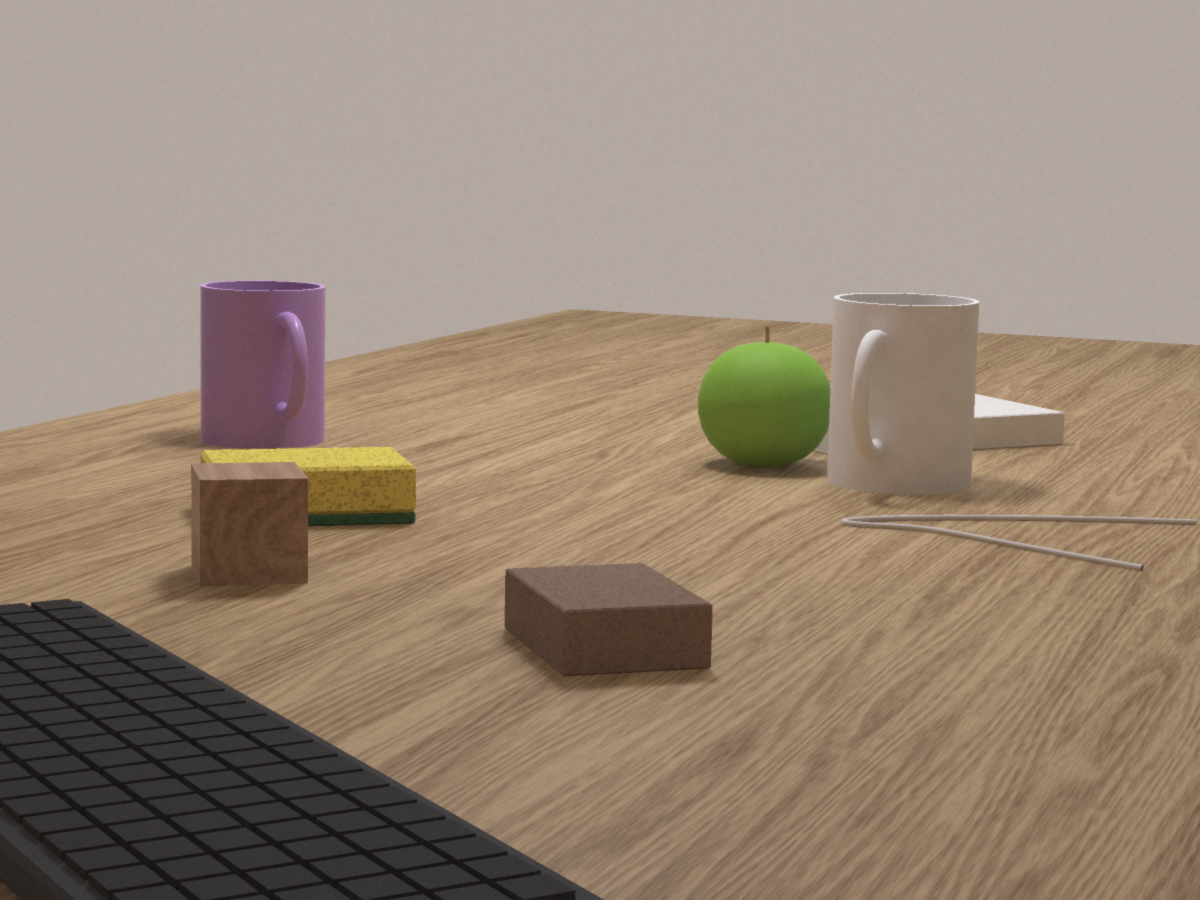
how far between the cube at pixel [249, 523] and the mug at pixel [902, 393]

0.446 metres.

Which object lies further away from the lens, the box at pixel [607, 619] or the mug at pixel [902, 393]?

The mug.

So how far away from us is the cube at pixel [249, 523] in this picture?

1.131 metres.

